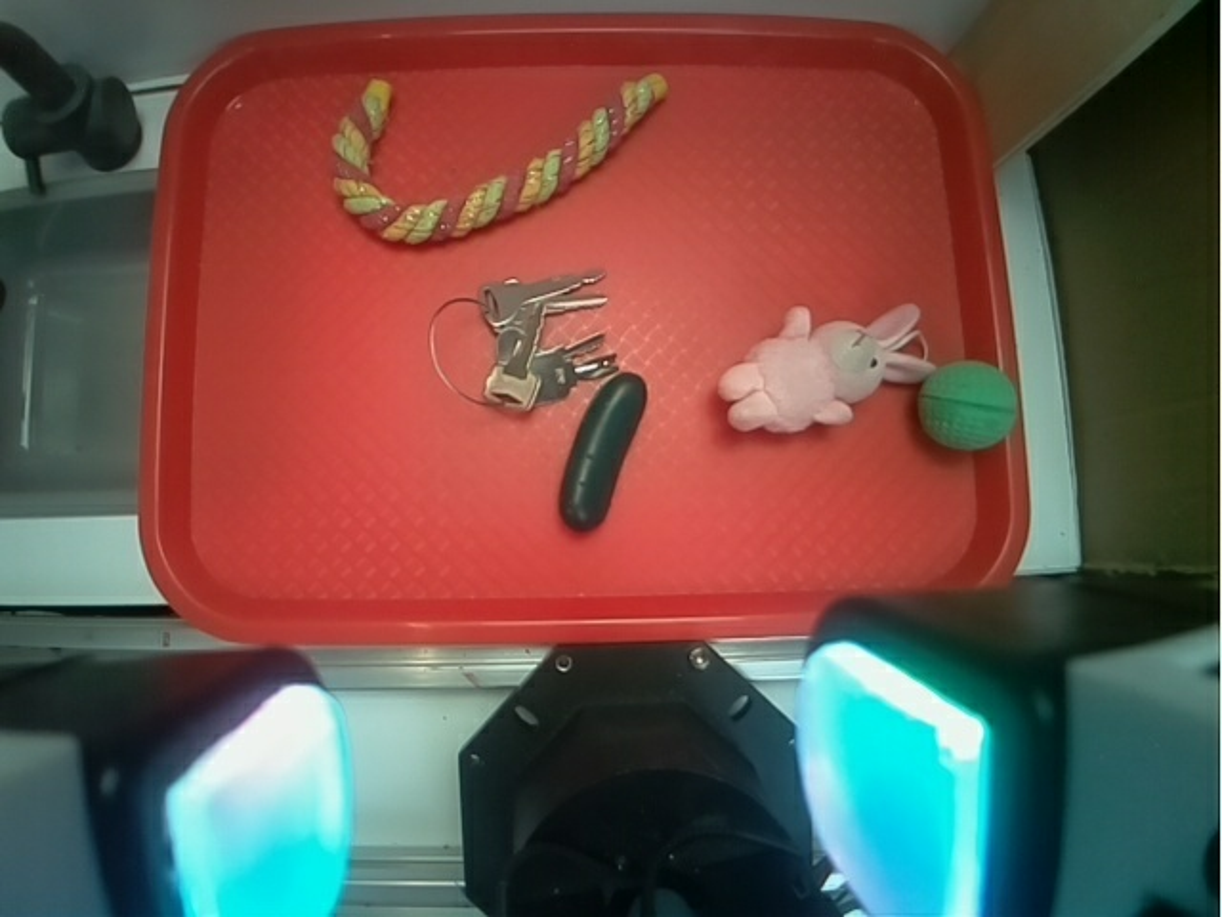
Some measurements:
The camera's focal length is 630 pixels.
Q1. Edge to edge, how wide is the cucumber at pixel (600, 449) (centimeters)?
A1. 2.3 centimeters

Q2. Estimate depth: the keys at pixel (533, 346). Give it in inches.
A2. 11.2 inches

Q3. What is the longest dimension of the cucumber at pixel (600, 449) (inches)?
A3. 2.8 inches

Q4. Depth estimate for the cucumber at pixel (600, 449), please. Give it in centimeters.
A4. 27.3 centimeters

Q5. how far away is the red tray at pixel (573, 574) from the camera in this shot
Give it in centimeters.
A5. 28.8 centimeters

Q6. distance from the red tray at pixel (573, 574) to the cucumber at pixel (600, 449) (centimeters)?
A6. 5.9 centimeters

